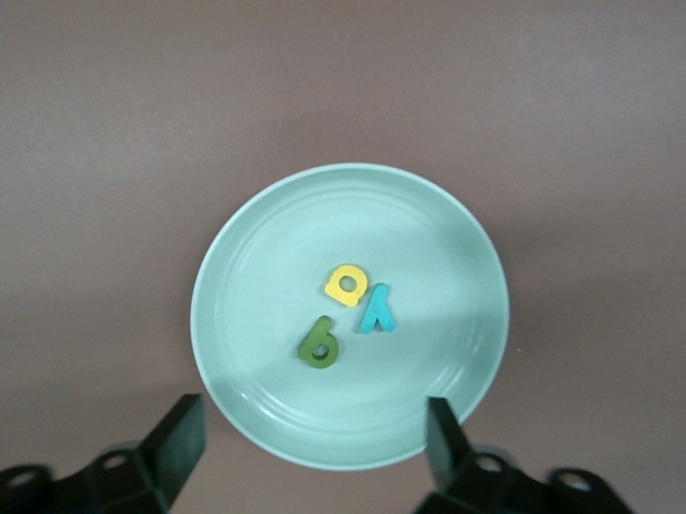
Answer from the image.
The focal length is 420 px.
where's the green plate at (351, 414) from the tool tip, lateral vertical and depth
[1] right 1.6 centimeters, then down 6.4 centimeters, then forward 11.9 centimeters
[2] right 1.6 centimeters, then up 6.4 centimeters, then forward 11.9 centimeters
1
